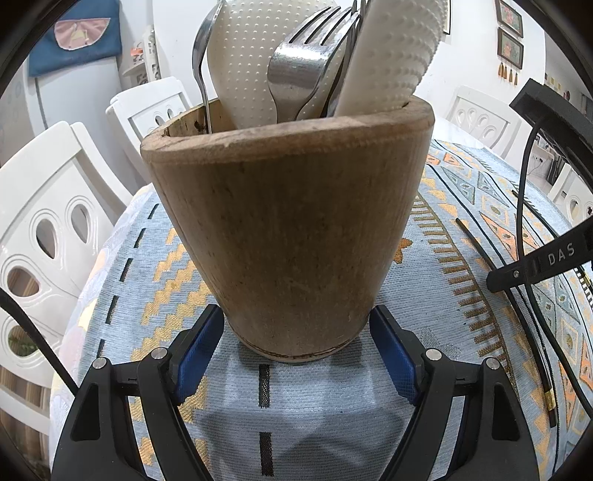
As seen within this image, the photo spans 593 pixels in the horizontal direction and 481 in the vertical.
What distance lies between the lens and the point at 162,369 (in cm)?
6.5

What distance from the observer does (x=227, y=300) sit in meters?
0.08

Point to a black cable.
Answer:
(520,208)

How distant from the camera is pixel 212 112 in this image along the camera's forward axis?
8.5 cm

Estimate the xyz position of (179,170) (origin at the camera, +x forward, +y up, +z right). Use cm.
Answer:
(4.1, 1.6, -2.4)

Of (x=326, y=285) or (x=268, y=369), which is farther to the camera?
(x=268, y=369)

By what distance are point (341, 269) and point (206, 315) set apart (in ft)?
0.24

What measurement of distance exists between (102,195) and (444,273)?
42.6 cm

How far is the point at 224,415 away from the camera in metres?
0.10

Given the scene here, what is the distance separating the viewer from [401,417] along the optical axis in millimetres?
89

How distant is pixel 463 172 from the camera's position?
27.0 centimetres

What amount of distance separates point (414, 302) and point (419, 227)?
0.274ft

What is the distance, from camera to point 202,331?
91mm

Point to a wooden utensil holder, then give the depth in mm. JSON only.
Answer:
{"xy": [288, 229], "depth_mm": 49}

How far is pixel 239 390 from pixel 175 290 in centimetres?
9.2

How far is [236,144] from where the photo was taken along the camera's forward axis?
3.5cm

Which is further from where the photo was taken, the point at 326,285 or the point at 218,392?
the point at 218,392

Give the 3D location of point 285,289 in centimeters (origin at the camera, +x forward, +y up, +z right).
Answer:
(6.5, -1.2, -0.3)

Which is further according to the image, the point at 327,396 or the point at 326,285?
the point at 327,396
